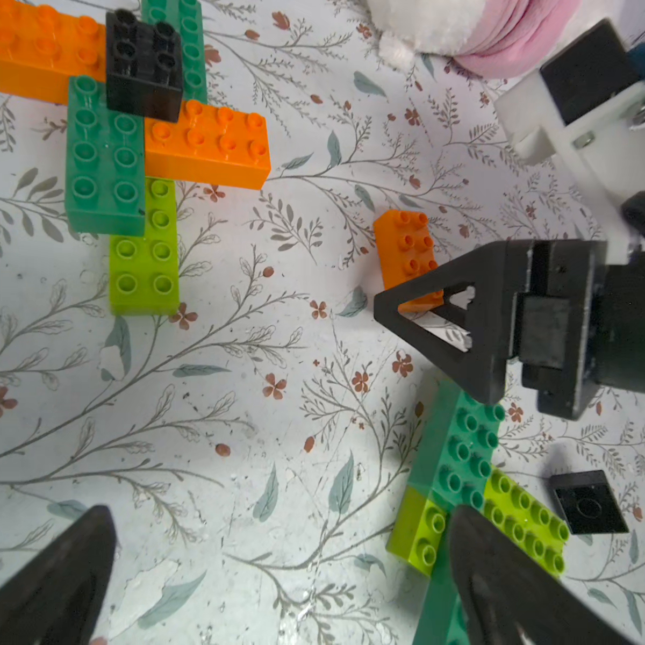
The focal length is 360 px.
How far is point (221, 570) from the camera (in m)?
0.17
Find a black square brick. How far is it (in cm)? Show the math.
Location: (142, 64)
Edge pixels: (106, 65), (183, 66)
Size in pixels = √((183 - 106)² + (66 - 65)²) = 77 px
Real size ≈ 3.3 cm
Distance from the camera = focal length · real size / size in pixels = 360 · 3.3 / 77 = 15.4 cm
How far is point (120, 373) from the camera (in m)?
0.18
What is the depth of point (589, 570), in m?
0.26
